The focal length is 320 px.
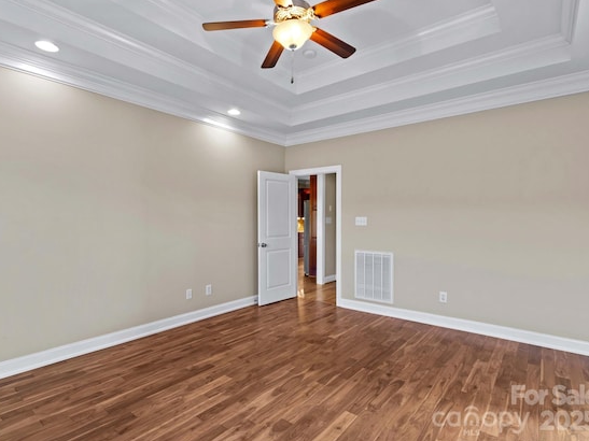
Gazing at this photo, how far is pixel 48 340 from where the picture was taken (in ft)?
9.37

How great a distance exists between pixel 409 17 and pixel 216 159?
2780 mm

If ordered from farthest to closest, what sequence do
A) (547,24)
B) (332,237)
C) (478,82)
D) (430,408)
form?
(332,237)
(478,82)
(547,24)
(430,408)

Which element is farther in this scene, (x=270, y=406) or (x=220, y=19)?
(x=220, y=19)

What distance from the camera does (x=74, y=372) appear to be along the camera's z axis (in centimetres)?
272

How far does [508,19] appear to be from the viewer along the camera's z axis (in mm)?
2751

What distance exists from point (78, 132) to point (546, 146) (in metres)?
4.84

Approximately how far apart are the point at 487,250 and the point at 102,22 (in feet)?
14.9

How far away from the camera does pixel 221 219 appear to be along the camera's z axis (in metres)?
4.49

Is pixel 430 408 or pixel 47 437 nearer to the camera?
pixel 47 437

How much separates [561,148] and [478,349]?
7.38 feet

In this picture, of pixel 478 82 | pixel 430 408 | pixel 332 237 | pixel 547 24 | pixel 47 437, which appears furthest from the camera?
pixel 332 237

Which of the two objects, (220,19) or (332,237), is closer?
(220,19)

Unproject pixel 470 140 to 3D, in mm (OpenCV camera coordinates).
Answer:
(2103, -968, 3942)

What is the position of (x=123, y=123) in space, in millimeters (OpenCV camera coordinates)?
(-1889, -1073, 3392)

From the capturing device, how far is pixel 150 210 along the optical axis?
3.63 metres

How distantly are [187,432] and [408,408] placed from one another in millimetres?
1548

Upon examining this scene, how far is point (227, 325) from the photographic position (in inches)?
157

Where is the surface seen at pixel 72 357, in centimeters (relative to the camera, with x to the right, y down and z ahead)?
(-216, 133, 298)

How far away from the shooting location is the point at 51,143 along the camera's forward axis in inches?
113

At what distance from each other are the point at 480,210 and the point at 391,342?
73.8 inches

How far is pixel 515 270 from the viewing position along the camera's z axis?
3.68 metres

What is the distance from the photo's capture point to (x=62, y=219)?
2936mm
